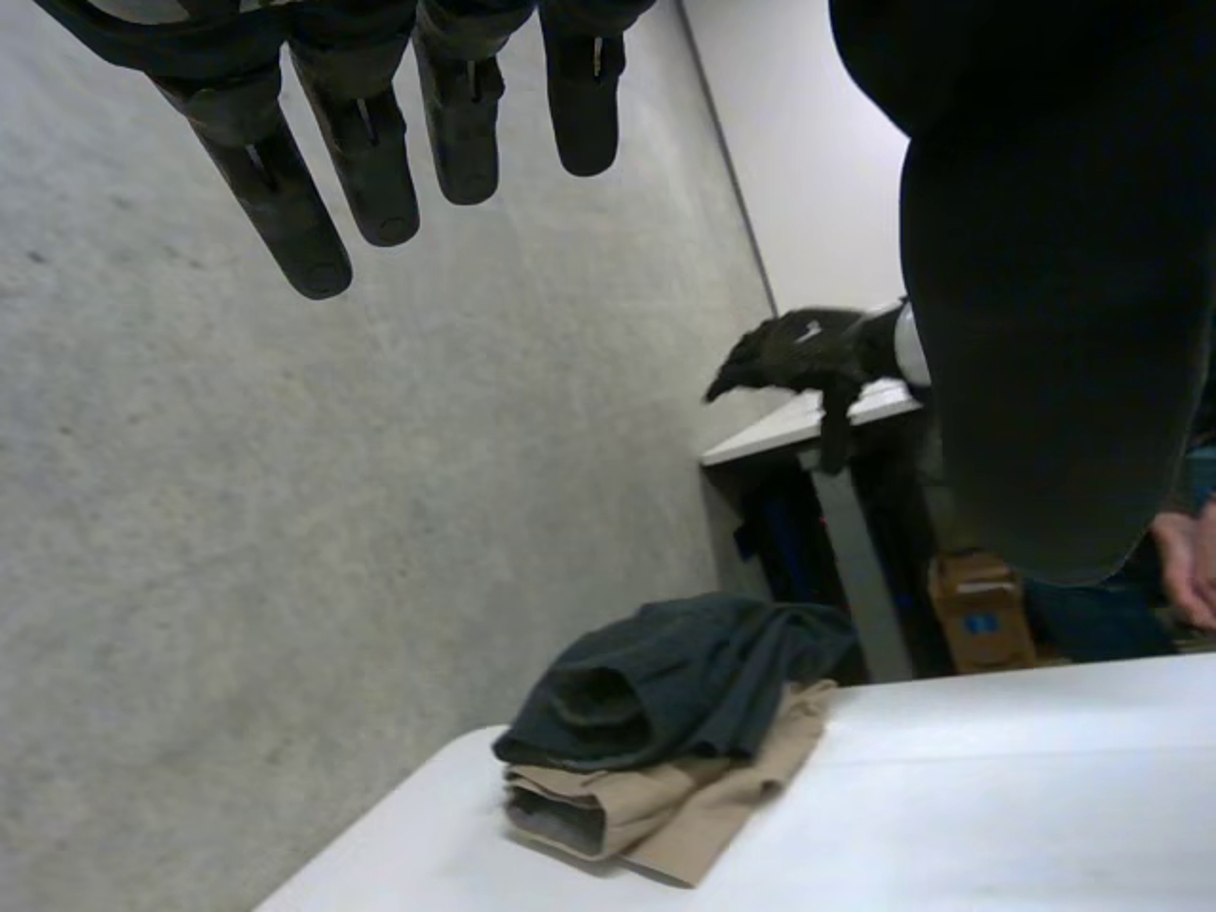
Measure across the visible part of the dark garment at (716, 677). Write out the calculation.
True size ≈ 25.9 cm
Edges: (531, 695), (832, 666)
Size in pixels = √((832 - 531)² + (695 - 666)²) = 302 px
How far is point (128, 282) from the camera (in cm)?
69.2
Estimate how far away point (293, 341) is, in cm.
84.1
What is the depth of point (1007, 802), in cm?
46.3
